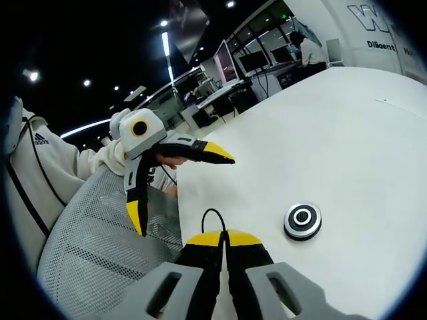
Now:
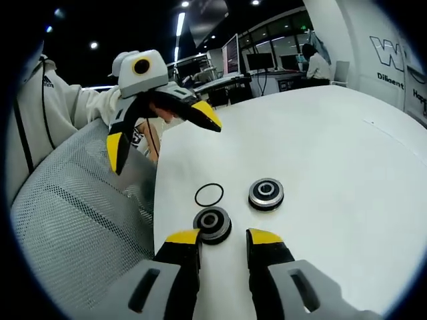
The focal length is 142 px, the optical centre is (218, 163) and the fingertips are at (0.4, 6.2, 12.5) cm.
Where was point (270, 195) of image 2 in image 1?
[308, 224]
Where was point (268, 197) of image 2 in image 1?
[306, 226]
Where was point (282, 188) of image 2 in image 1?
[319, 211]
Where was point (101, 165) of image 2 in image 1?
[117, 209]
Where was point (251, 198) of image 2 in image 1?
[288, 229]
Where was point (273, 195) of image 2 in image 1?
[311, 223]
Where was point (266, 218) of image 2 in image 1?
[306, 246]
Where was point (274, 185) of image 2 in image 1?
[310, 210]
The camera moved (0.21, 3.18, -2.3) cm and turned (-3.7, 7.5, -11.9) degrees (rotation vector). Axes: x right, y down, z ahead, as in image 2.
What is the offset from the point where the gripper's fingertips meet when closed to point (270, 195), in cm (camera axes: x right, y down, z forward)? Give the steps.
Same point in image 1: (308, 224)
Lens distortion: too large to triangulate
Estimated depth ≈ 14.7 cm
Right of the camera ≈ 5.7 cm
Down from the camera ≈ 3.5 cm
From the fingertips = (right, down, depth) - fingertips = (5.7, 3.5, 14.7) - (0.4, 6.2, 12.5) = (5.3, -2.7, 2.2) cm
Between the fingers? no
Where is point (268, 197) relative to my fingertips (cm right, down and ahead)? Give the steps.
Same point in image 1: (306, 226)
Lens distortion: too large to triangulate
Estimated depth ≈ 14.7 cm
Right of the camera ≈ 5.5 cm
Down from the camera ≈ 3.7 cm
From the fingertips = (right, down, depth) - fingertips = (5.5, 3.7, 14.7) - (0.4, 6.2, 12.5) = (5.1, -2.5, 2.2) cm
Between the fingers? no
